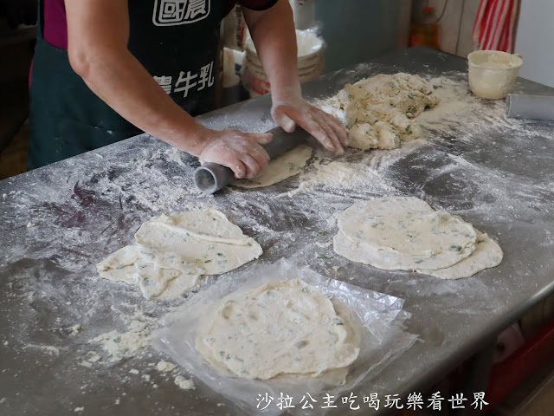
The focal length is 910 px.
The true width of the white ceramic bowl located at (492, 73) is 0.11 metres.
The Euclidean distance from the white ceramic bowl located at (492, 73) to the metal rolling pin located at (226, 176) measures 0.60 metres.
